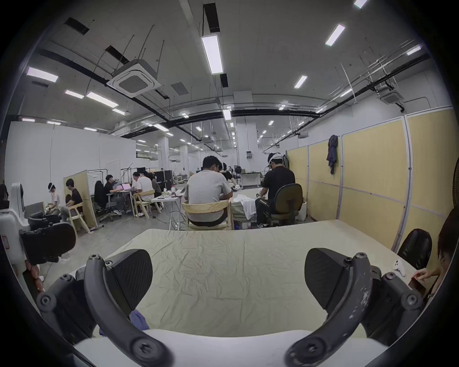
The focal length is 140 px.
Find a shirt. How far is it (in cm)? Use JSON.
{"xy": [281, 176], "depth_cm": 164.3}
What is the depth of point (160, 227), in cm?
246.2
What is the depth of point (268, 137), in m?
7.39
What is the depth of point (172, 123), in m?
6.08
